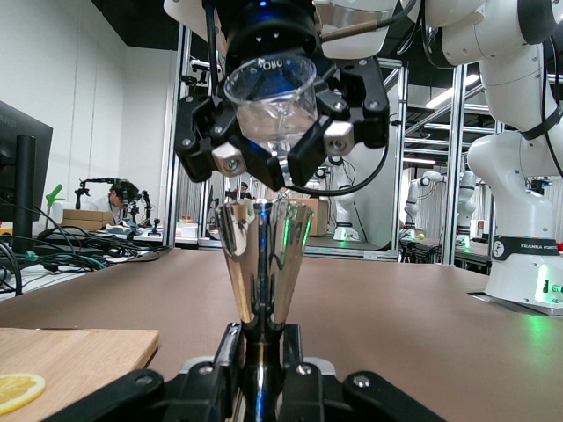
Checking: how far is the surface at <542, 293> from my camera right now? About 70.6 centimeters from the camera.
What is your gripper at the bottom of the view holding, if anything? My gripper is holding a shiny metal cone-shaped cup.
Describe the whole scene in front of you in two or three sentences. A brown work table stands in a robotics lab, with a wooden board and a citrus slice on it and a white robot arm mounted at the right. Another gripper reaches down from above with a clear vessel, over a shiny metal cup in the foreground. Behind the table are metal frames, more white robot arms, a monitor and a tangle of cables.
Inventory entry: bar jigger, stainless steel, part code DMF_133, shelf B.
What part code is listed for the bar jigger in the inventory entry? The part code listed for the bar jigger is DMF_133.
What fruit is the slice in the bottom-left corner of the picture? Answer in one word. Lemon
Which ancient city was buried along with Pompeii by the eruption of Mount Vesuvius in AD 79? Herculaneum was buried along with Pompeii by that eruption.
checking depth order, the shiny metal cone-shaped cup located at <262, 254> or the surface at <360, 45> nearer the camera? The shiny metal cone-shaped cup located at <262, 254> is nearer.
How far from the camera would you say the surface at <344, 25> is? 29.7 centimeters or so.
